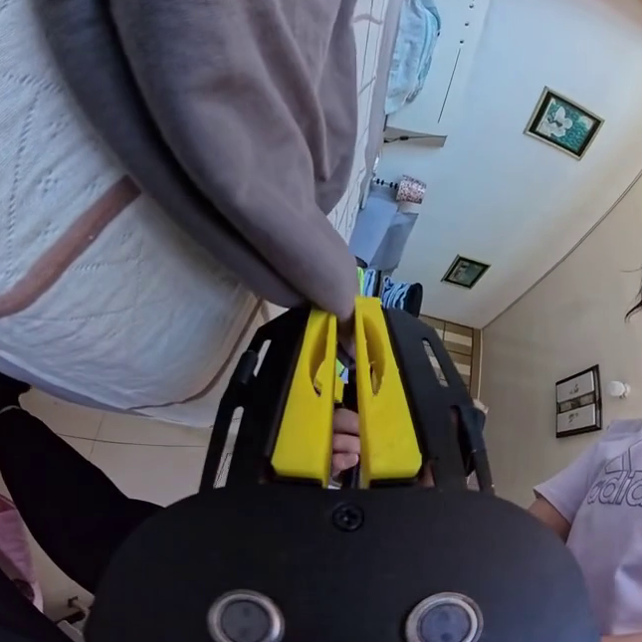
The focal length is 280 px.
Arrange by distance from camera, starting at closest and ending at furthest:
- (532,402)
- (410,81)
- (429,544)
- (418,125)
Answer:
(429,544)
(410,81)
(418,125)
(532,402)

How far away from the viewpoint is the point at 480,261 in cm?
285.1

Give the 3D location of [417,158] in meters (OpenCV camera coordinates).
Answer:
(0.810, -1.364, 2.028)

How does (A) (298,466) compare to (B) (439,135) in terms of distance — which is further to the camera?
(B) (439,135)

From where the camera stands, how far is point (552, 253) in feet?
7.701

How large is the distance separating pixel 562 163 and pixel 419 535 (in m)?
2.828

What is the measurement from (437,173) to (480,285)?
169.8cm

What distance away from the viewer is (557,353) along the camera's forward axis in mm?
2215

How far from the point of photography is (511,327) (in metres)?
3.221

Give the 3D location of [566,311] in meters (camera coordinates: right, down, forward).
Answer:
(2.532, -0.061, 2.203)

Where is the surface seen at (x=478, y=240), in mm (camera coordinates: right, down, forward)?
(1669, -840, 2602)

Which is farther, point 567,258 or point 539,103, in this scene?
point 567,258

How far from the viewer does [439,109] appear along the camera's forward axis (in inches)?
61.86

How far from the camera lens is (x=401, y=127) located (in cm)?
177.4

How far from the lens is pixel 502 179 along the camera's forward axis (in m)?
1.929

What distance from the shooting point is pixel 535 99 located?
122.7cm

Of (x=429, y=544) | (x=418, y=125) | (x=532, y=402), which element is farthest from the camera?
(x=532, y=402)

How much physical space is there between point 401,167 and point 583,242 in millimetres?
2095

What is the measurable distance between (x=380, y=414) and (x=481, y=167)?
2627 millimetres

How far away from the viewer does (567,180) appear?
5.383 ft

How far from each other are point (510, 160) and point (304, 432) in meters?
2.657

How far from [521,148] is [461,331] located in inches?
116.76
